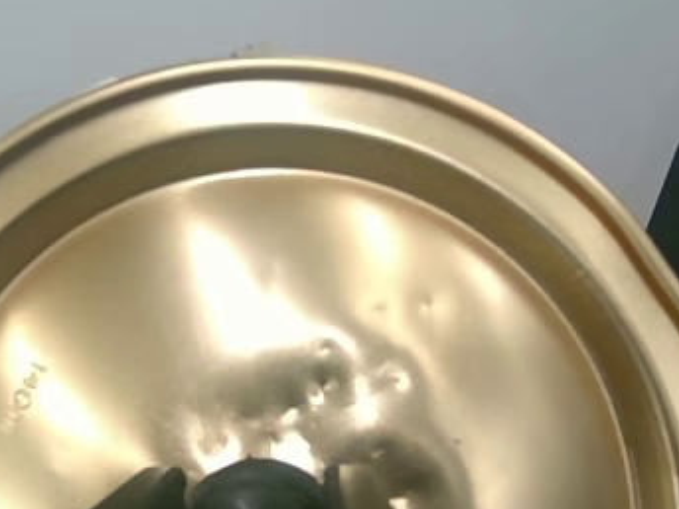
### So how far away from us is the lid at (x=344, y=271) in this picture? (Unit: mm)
148

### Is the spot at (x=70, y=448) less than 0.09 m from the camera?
nope

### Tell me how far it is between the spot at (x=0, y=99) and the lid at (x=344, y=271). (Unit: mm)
291

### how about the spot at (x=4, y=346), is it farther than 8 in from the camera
nope

